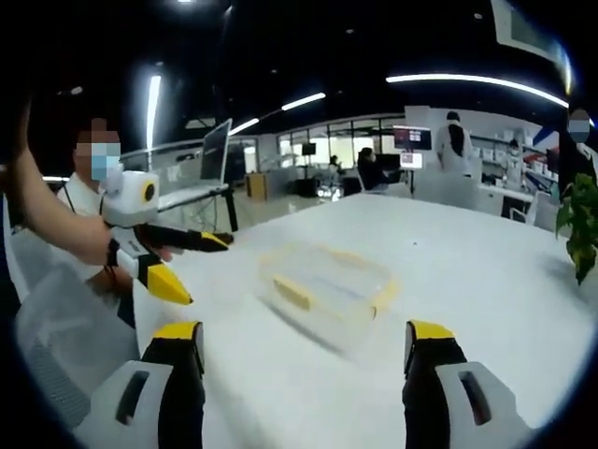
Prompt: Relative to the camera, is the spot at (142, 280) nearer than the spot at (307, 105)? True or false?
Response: true

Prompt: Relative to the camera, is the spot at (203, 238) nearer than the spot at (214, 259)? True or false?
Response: true

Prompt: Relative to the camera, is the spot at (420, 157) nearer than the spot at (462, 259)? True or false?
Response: false

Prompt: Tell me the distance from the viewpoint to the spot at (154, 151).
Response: I'd estimate 396.7 centimetres.

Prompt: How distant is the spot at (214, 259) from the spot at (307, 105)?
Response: Just about 579.0 centimetres.

